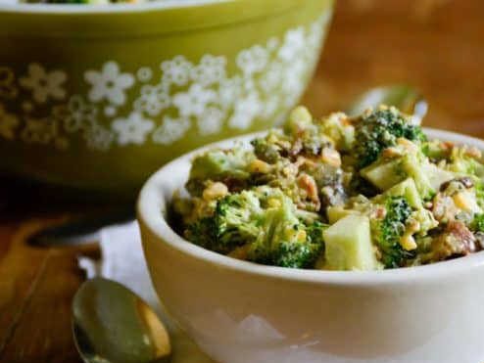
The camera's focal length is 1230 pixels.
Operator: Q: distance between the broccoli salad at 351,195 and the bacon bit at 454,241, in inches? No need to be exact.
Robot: 2
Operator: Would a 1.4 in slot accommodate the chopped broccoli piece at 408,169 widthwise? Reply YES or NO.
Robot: YES
